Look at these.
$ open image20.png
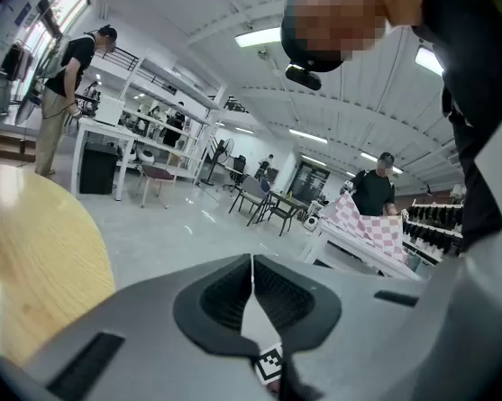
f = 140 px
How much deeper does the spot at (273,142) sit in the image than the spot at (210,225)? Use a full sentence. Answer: Relative to the camera, the spot at (273,142) is deeper than the spot at (210,225) by 272 cm.
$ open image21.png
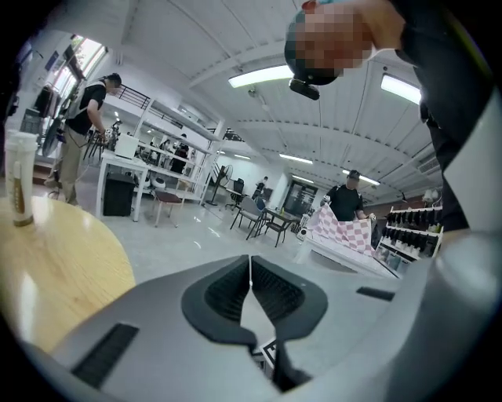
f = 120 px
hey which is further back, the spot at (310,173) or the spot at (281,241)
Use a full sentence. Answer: Between the spot at (310,173) and the spot at (281,241), the object deeper in the scene is the spot at (310,173).
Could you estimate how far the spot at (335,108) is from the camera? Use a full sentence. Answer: The camera is separated from the spot at (335,108) by 159 cm.
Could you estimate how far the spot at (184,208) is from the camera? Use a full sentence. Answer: From the lens, the spot at (184,208) is about 253 cm away.
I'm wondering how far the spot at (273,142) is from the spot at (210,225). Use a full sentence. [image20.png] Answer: The spot at (210,225) and the spot at (273,142) sit about 386 cm from each other.
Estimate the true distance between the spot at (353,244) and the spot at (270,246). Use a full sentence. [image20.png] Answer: Taking depth into account, the spot at (353,244) and the spot at (270,246) are 133 cm apart.
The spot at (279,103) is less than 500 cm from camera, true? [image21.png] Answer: yes
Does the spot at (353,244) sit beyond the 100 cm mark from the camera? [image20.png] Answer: no
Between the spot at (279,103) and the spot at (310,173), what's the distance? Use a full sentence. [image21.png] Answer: Measured point to point, the spot at (279,103) and the spot at (310,173) are 317 cm apart.
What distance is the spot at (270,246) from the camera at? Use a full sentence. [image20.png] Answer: Relative to the camera, the spot at (270,246) sits at a depth of 193 cm.
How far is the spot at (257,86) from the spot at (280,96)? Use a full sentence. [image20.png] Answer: The vector from the spot at (257,86) to the spot at (280,96) has a length of 71 cm.
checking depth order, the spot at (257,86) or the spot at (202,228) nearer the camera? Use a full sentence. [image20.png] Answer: Of the spot at (257,86) and the spot at (202,228), the one in front from the camera's view is the spot at (202,228).
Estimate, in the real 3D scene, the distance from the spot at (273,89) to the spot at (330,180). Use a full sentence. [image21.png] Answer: The real-world distance between the spot at (273,89) and the spot at (330,180) is approximately 392 cm.
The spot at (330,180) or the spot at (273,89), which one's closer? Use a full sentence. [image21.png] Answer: Of the spot at (273,89) and the spot at (330,180), the one in front from the camera's view is the spot at (273,89).
